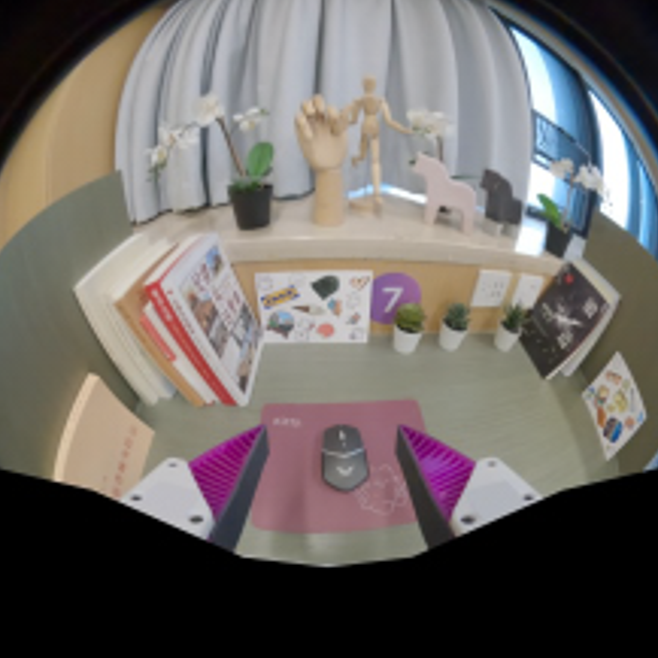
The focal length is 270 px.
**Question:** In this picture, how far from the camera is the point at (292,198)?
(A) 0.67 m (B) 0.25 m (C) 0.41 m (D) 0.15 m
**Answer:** A

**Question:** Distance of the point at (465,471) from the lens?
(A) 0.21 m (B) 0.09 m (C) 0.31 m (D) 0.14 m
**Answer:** B

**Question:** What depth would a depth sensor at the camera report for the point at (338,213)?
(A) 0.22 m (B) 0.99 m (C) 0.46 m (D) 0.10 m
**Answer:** C

